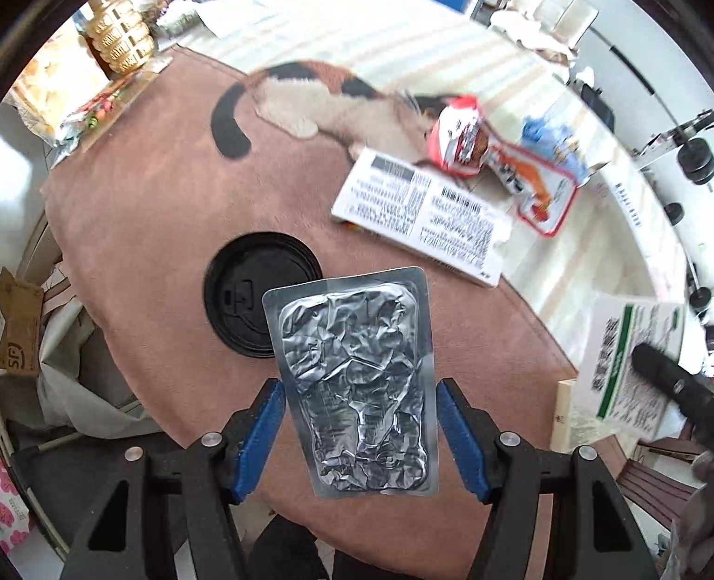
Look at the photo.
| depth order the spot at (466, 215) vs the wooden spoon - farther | no wooden spoon in view |
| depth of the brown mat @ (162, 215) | 22.5 cm |
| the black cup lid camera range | 21.6 cm |
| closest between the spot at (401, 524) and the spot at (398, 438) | the spot at (398, 438) |
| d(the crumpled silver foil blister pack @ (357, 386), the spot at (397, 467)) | 4.4 cm |
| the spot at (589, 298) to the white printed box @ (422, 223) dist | 21.8 cm |
